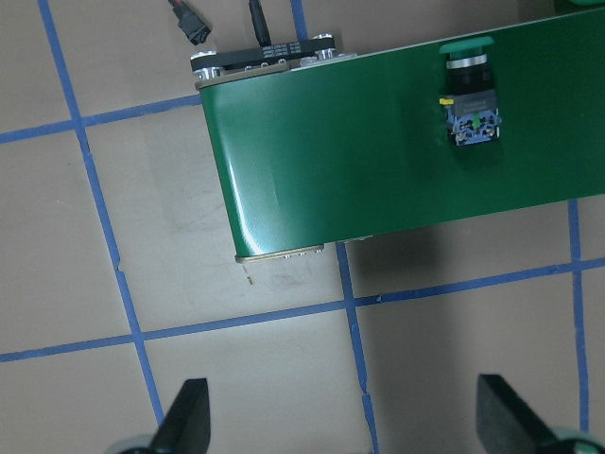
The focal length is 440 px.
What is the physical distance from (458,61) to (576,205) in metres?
0.215

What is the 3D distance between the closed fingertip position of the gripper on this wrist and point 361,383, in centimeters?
36.0

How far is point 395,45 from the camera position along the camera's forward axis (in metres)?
0.420

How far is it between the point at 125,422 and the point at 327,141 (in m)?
0.408

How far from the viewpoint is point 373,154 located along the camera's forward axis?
372mm

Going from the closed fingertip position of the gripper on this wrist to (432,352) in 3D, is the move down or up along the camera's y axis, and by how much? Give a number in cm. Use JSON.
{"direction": "down", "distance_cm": 8.0}

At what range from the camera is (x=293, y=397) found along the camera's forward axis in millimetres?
503

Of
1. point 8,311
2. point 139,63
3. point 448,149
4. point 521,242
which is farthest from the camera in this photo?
point 8,311

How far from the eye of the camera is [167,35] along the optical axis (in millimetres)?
423

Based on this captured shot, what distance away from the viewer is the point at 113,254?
0.473 metres

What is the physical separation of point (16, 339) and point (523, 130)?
56.7cm

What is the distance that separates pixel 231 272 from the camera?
0.473 meters

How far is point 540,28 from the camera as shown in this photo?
350mm

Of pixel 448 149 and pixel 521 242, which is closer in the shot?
pixel 448 149

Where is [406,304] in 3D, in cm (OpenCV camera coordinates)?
(10.9, 8.2, 47.5)

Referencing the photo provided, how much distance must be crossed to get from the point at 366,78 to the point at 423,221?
0.425 ft

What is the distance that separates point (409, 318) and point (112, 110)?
1.242 ft

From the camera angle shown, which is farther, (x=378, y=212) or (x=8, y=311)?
(x=8, y=311)

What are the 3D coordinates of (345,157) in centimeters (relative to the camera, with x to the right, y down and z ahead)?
(3.4, -6.1, 37.3)

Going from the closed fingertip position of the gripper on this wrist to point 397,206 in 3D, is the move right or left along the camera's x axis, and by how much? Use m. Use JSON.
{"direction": "right", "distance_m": 0.067}

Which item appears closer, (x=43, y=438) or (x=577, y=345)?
(x=577, y=345)

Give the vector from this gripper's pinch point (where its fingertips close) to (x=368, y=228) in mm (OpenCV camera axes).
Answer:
(43, -58, 223)

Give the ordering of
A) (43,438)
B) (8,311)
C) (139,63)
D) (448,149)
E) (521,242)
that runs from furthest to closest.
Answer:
(43,438), (8,311), (521,242), (139,63), (448,149)

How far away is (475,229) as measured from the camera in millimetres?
455

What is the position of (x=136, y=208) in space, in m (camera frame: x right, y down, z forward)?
(-0.177, -0.021, 0.461)

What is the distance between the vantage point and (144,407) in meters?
0.512

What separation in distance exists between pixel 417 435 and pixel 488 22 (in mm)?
448
